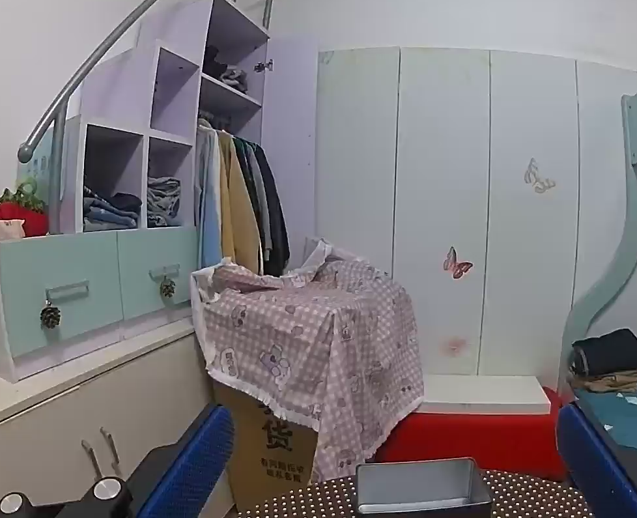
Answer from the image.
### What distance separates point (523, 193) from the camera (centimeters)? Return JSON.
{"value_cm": 152.9}

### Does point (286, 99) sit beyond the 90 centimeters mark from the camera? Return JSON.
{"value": true}

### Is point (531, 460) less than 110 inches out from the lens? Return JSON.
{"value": true}

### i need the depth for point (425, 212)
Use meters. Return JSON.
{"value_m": 1.676}

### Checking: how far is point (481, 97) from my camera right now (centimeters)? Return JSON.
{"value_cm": 156.1}

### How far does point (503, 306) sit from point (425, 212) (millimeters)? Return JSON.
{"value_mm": 531}

